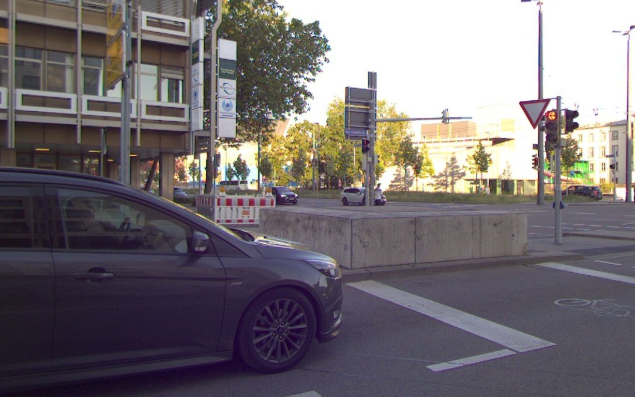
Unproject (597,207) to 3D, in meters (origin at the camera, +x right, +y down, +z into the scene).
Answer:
(14.98, 0.47, 26.85)

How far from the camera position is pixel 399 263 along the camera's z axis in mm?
7951

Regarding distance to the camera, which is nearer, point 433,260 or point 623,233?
point 433,260

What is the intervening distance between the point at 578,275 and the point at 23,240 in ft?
24.4

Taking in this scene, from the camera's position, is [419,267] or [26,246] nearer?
[26,246]

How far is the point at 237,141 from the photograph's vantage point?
50805 millimetres

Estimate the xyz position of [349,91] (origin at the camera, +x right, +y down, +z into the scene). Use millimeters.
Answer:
(1793, -5638, 27641)

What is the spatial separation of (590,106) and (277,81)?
83.6 feet

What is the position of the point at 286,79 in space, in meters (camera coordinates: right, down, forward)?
(-2.14, -7.95, 35.32)

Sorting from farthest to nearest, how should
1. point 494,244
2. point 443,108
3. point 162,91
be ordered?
point 443,108, point 162,91, point 494,244

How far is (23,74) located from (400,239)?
89.3 ft

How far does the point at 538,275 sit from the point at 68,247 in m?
6.63

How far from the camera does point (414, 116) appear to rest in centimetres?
2976

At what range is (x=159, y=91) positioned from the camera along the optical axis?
28476 mm

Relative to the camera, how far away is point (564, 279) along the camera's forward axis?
7.35 metres

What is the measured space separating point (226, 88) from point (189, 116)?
12.5 ft

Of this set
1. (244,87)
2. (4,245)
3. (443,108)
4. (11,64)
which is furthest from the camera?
(244,87)

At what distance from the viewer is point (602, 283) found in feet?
23.6

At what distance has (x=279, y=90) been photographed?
120ft

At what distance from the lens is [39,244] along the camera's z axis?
3.19 m

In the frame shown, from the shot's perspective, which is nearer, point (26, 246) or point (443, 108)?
point (26, 246)

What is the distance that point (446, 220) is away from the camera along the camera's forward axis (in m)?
8.55

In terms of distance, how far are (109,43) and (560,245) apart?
9.86 metres
